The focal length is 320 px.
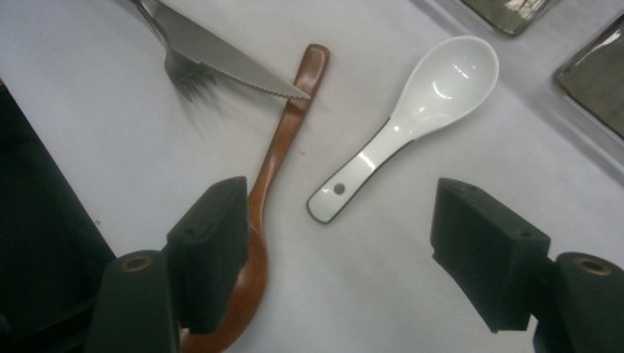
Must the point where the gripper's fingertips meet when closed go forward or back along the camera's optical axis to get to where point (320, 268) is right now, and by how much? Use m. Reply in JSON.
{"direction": "forward", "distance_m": 0.058}

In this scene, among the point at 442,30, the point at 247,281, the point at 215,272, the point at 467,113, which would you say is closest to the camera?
the point at 215,272

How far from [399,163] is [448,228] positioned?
9.6cm

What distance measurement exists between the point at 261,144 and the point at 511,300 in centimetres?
14.7

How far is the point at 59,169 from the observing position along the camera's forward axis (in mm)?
188

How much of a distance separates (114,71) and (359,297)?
20.4 cm

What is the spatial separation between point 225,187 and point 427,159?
13.0 cm

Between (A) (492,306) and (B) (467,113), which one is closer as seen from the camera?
(A) (492,306)

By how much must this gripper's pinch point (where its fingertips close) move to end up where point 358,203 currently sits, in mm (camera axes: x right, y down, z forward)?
(17, 8, 67)

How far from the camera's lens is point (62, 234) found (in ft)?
0.689

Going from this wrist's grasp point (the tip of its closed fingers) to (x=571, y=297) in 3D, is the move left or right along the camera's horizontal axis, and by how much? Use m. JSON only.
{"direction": "right", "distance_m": 0.038}

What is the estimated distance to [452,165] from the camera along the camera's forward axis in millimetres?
184

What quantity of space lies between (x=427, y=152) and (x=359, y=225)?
0.059 metres

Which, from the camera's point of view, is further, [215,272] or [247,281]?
[247,281]

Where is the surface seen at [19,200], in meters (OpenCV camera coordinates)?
(-0.190, 0.016, 0.207)

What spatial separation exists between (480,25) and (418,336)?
0.193m

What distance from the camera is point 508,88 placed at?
0.640 ft

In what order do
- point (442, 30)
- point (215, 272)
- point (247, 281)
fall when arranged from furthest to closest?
point (442, 30) > point (247, 281) > point (215, 272)

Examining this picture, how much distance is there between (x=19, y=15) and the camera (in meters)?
0.216

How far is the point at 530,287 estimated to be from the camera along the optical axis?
70 mm

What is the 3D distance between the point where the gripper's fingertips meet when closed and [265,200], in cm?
7.7

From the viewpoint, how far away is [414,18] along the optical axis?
0.209 meters

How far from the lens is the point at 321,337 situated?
16.2cm

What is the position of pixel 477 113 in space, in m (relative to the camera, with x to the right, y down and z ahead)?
(0.100, -0.038, 0.191)

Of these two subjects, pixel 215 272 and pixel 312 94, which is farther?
pixel 312 94

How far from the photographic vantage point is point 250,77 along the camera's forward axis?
0.183 meters

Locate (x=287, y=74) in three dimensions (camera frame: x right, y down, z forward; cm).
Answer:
(-1.5, -6.5, 20.1)
